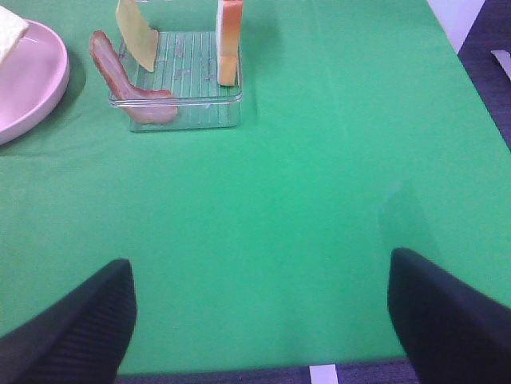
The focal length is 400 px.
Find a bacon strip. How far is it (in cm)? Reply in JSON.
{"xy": [105, 58], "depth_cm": 38.9}
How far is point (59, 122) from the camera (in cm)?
44.4
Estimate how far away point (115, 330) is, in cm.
10.4
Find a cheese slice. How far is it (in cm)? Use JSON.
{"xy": [140, 39], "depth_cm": 47.9}
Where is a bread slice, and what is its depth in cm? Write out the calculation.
Position in the image: (229, 12)
Edge pixels: (216, 41), (238, 43)
Size in pixels = sqrt((238 - 216)^2 + (43 - 41)^2) = 22 px
Real size: about 2.3 cm
Depth = focal length * real size / size in pixels = 400 * 2.3 / 22 = 41.8 cm
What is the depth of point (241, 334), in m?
0.319
